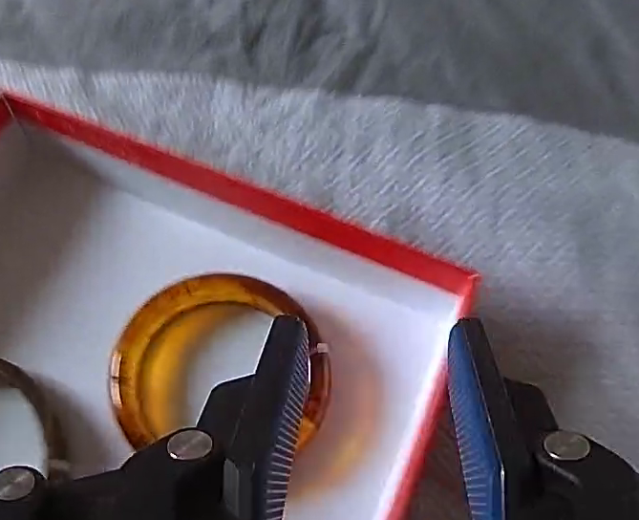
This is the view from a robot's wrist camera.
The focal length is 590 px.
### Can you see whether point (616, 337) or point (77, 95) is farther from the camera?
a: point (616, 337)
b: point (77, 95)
b

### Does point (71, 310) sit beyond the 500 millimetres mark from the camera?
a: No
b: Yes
a

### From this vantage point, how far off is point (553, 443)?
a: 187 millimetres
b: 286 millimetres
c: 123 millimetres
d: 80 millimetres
d

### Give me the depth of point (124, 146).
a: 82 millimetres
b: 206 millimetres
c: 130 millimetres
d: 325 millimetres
b

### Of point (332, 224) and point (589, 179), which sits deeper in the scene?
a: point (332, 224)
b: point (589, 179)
b

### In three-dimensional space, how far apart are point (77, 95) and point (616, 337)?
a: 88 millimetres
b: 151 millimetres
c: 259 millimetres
c

